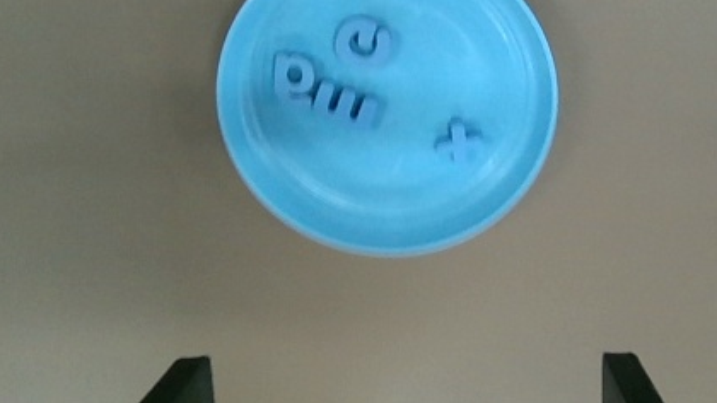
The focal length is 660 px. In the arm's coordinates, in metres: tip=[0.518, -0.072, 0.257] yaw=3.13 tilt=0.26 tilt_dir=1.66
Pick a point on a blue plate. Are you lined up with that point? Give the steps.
Blue plate: at (388, 79)
Spot straight below the gripper: (417, 74)
Gap right in the picture ≈ -0.017 m
Gap up in the picture ≈ -0.002 m
Picture right, in the arm's axes = (cos(yaw), sin(yaw)) = (cos(3.13), sin(3.13)) = (-1.000, 0.012)
Picture up, in the arm's axes = (-sin(yaw), cos(yaw)) = (-0.012, -1.000)
Move = gap right × picture right + gap up × picture up = -0.017 × (-1.000, 0.012) + (-0.002) × (-0.012, -1.000) = (0.017, 0.002) m
New position = tip + move = (0.518, -0.072) + (0.017, 0.002) = (0.535, -0.070) m
Length of the move = √(0.017² + 0.002²) = 0.017 m
Lined up (within 0.02 m)? 0.017 < 0.02, so yes
